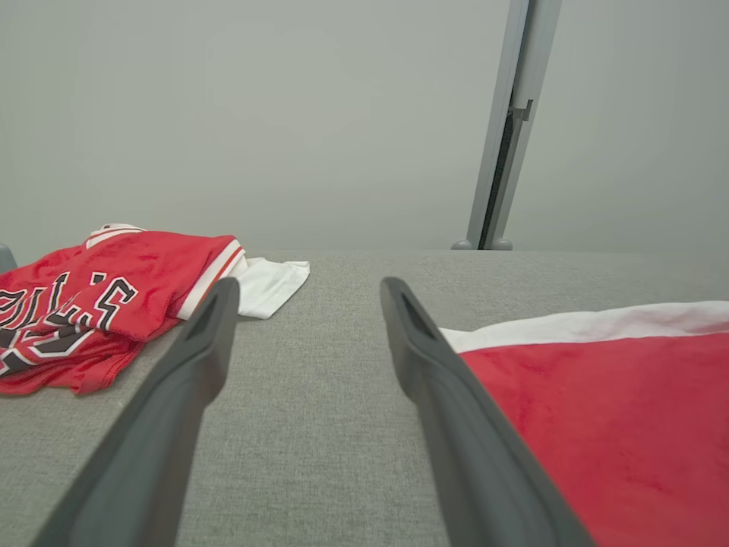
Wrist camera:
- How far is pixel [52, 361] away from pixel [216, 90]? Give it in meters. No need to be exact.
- 0.53 m
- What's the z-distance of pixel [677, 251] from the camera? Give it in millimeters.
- 824 mm
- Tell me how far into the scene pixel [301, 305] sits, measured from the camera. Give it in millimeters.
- 329 mm
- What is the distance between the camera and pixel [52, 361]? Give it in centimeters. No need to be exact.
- 23 cm
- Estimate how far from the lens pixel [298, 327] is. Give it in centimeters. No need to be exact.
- 30 cm
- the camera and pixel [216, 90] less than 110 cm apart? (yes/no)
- yes
